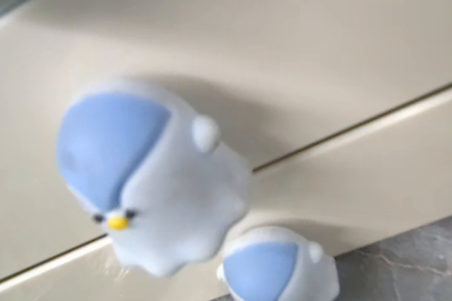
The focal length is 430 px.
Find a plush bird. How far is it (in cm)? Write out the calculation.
Location: (154, 176)
Edges: (97, 87), (213, 256)
Apparent size = sqrt((213 - 97)^2 + (256 - 87)^2) = 205 px
True size ≈ 3.3 cm
Depth = focal length * true size / apparent size = 430 * 3.3 / 205 = 6.9 cm
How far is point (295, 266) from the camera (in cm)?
10.4
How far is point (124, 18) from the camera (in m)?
0.062
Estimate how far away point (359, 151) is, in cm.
9.3
